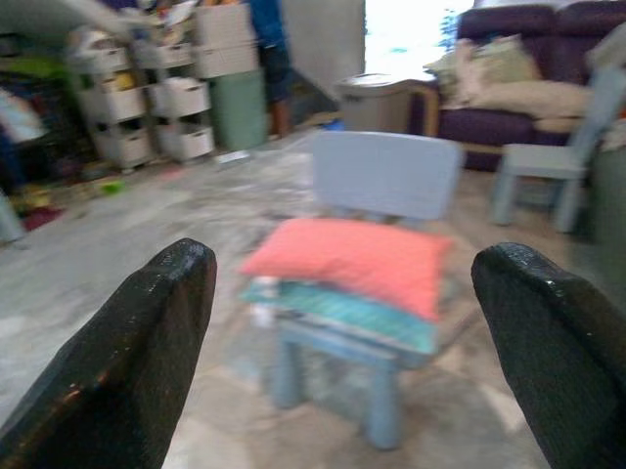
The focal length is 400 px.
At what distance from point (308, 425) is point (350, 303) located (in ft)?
1.241

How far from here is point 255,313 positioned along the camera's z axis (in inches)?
36.33

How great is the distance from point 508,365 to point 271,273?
0.802 meters

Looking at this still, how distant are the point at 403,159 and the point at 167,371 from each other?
3.011ft

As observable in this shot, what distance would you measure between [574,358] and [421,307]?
0.719m

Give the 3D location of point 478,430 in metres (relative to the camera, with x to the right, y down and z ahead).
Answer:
(0.404, 0.480, 0.959)

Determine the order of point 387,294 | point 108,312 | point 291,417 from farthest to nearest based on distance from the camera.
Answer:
point 291,417
point 387,294
point 108,312

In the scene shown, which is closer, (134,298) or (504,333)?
(134,298)

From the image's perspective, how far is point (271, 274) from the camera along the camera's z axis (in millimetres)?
878

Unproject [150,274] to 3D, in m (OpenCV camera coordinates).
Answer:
(-0.031, 0.008, 0.077)

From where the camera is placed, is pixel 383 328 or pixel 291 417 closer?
pixel 383 328

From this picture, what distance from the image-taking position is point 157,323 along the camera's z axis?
2.63 inches

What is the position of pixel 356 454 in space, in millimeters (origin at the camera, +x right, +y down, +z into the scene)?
(105, 521, 927)

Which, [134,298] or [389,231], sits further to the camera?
[389,231]

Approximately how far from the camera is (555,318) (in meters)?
0.070

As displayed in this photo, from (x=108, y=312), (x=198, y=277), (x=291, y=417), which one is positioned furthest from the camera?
(x=291, y=417)

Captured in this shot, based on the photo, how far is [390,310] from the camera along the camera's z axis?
32.14 inches

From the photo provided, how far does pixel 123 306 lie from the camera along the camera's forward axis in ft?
0.222

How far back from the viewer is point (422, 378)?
3.635ft

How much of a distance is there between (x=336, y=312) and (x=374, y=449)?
0.359 m

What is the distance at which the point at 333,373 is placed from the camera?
114.0cm

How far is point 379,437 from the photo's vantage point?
0.911 meters

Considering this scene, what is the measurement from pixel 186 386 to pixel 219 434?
1.049 meters
